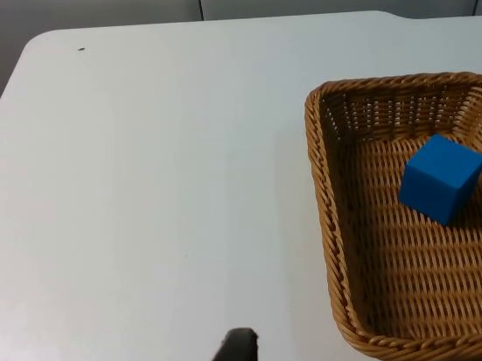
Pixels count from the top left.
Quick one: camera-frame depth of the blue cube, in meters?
0.458 m
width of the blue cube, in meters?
0.066 m
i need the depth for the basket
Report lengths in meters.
0.439 m
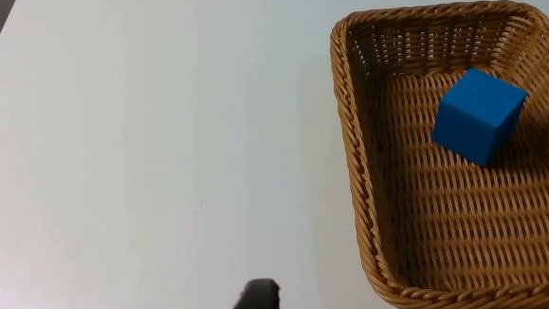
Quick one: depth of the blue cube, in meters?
0.459 m
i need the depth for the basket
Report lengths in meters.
0.428 m
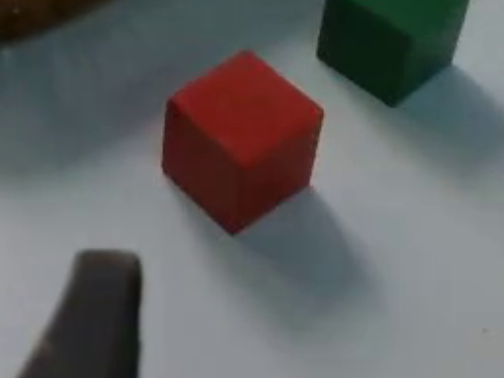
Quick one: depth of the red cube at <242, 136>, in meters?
0.499 m
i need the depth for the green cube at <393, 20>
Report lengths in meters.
0.556 m
